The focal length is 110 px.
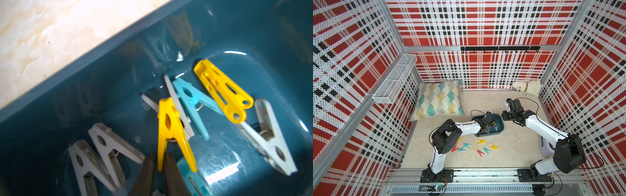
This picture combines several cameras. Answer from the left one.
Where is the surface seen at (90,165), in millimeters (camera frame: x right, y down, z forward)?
(-60, 56, 97)

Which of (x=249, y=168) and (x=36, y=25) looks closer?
(x=249, y=168)

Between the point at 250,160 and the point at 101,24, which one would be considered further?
the point at 101,24

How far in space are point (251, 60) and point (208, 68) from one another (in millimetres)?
48

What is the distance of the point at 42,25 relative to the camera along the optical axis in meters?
0.135

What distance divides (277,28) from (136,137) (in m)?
0.146

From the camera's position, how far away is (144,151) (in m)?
0.105

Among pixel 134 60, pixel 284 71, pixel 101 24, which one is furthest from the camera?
pixel 101 24

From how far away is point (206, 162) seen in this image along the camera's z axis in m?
0.100

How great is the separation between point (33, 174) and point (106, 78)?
0.095 meters

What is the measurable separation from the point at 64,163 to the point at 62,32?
0.138 metres

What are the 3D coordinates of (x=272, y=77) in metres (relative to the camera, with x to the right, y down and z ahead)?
(0.110, -0.017, 0.105)

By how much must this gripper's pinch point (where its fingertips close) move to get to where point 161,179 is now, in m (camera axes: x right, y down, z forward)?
(0.003, 0.018, 0.002)

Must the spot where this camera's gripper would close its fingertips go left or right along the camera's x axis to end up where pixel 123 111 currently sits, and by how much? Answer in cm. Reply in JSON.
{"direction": "left", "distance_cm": 3.5}

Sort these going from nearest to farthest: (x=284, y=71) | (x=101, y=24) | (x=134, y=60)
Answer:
(x=134, y=60), (x=284, y=71), (x=101, y=24)

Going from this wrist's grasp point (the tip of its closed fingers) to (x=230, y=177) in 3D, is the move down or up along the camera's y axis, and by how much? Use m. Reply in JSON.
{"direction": "down", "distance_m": 0.017}

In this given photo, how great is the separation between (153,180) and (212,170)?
0.057m

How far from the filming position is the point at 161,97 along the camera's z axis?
0.360 ft

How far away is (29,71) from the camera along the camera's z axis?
0.129 meters

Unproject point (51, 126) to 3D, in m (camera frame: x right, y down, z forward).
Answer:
(-0.076, 0.020, 0.078)

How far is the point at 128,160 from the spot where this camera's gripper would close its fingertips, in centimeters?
3.1

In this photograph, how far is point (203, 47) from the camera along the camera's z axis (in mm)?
103

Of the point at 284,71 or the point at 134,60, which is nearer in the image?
the point at 134,60

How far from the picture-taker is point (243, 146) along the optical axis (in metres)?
0.100

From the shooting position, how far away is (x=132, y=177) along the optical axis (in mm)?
103

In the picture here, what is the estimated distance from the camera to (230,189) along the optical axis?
0.318ft

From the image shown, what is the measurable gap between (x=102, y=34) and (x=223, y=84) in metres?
0.139
